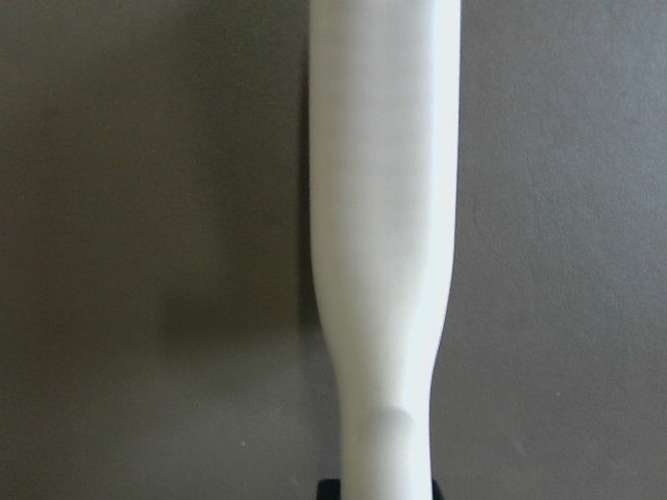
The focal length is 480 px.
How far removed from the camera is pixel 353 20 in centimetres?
11.4

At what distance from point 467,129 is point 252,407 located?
0.459 ft

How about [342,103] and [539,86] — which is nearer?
[342,103]

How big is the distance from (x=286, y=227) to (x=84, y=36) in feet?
0.35

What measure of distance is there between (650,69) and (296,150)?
0.14 m

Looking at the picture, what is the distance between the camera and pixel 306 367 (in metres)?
0.19

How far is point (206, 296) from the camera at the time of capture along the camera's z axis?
0.629ft

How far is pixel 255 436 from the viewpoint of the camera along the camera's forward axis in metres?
0.19

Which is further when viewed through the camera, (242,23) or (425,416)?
(242,23)

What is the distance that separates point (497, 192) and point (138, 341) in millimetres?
155

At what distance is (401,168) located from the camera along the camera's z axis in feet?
0.36

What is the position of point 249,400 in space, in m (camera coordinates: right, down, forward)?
(-0.034, 0.061, 0.194)

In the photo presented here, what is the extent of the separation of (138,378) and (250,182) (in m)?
0.09

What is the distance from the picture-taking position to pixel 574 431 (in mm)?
196

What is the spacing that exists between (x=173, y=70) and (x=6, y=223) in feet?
0.29

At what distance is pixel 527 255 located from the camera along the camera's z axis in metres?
0.19

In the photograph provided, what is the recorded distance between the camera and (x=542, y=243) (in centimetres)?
19.2

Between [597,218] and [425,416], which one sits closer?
[425,416]

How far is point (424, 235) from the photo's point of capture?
112mm

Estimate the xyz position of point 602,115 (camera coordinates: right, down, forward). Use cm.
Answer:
(10.6, -5.3, 19.0)

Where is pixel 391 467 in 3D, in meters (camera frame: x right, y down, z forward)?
(0.013, 0.049, 0.107)
